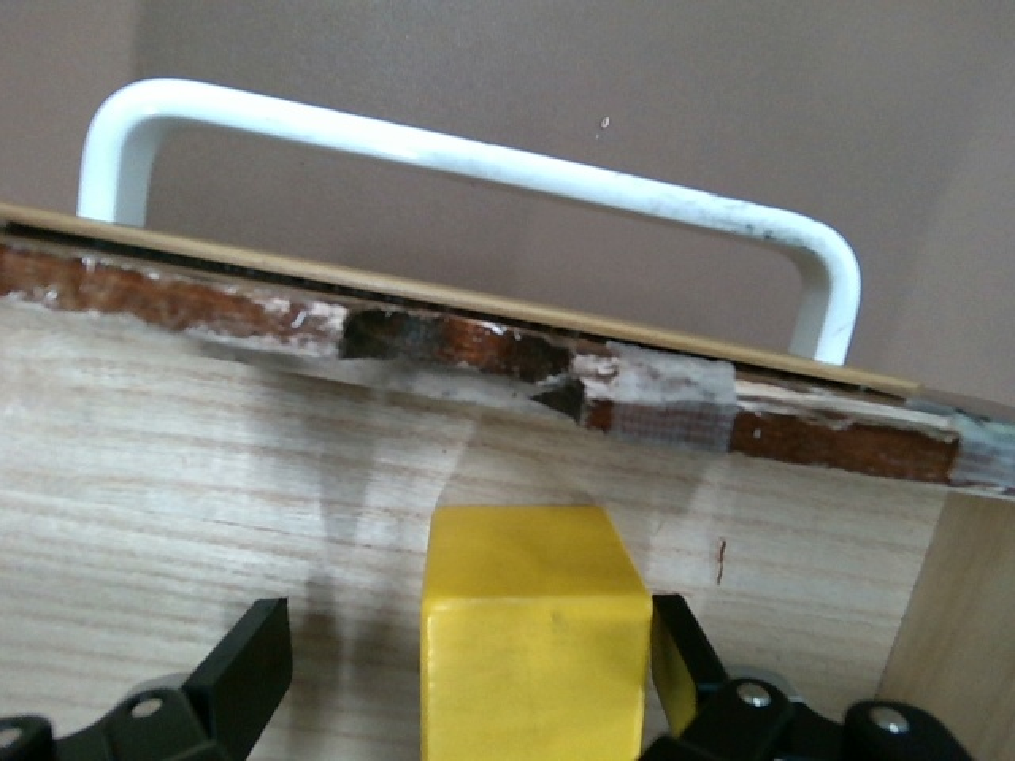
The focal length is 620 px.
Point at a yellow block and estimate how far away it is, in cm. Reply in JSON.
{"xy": [536, 603], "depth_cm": 12.6}
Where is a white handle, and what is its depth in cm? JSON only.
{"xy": [132, 122], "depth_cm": 11.8}
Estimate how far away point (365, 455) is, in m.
0.17
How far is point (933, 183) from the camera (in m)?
0.28
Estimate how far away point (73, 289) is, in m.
0.09
